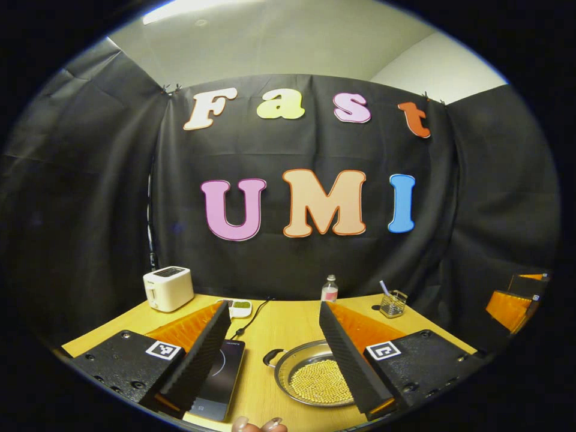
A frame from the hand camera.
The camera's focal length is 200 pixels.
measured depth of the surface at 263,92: 78.9 centimeters.
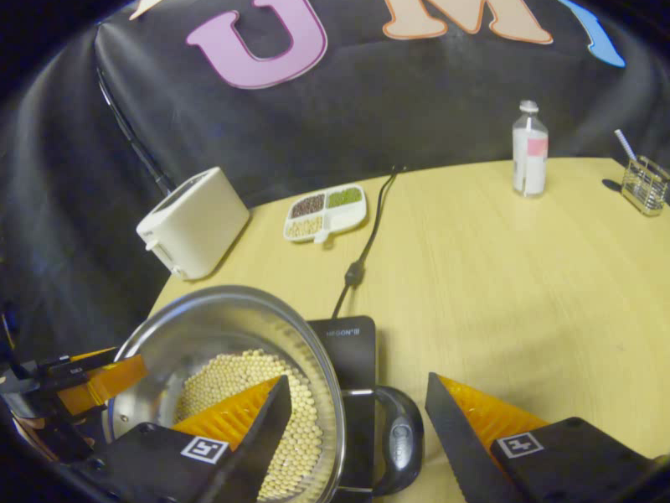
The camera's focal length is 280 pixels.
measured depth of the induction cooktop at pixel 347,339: 23.2 centimeters.
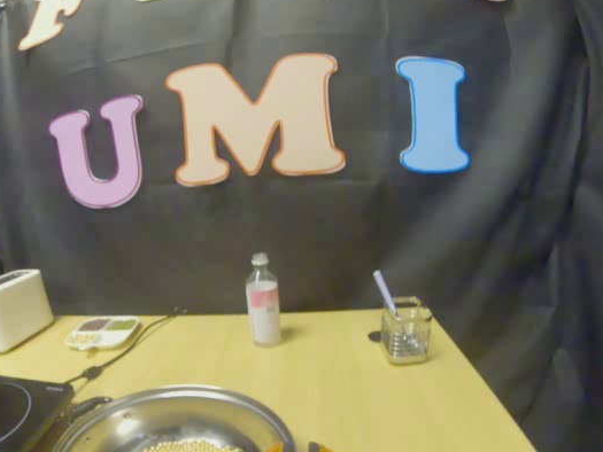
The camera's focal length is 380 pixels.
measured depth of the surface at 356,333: 73.1 centimeters.
